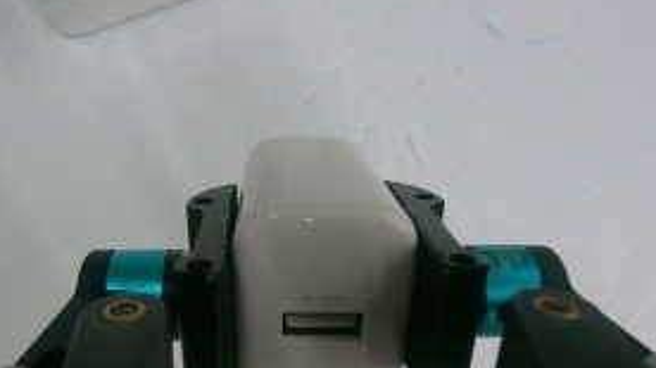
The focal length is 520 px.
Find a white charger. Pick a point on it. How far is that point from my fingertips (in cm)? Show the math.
Where the fingertips would meet: at (308, 286), depth ≈ 11.2 cm
White charger: at (312, 297), depth ≈ 9.1 cm
Forward = object depth − fingertip depth = 9.1 − 11.2 = -2.1 cm
Right of the fingertips ≈ -0.1 cm
Down from the fingertips ≈ 0.1 cm
Total distance = √(forward² + right² + down²) = √((-2.1)² + (-0.1)² + 0.1²) = 2.1 cm
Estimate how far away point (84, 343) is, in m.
0.069
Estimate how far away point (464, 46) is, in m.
0.236
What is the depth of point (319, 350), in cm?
9.4
